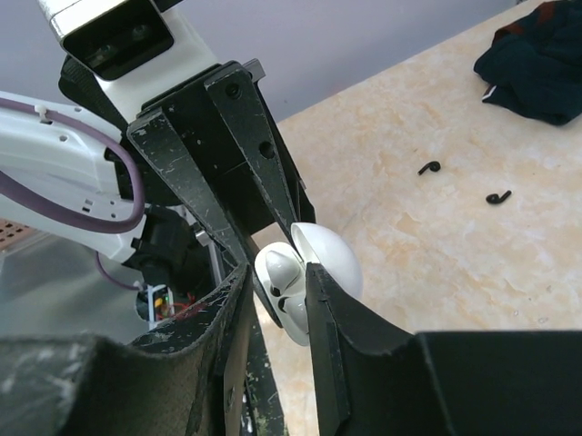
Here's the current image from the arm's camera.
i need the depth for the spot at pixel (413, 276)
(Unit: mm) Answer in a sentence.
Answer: The depth at the spot at pixel (413, 276) is 455 millimetres.
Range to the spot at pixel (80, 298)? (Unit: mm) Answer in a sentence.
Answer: The distance between the camera and the spot at pixel (80, 298) comes out to 620 millimetres.
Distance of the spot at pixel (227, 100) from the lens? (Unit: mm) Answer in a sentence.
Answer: In camera coordinates, the spot at pixel (227, 100) has a depth of 173 millimetres.
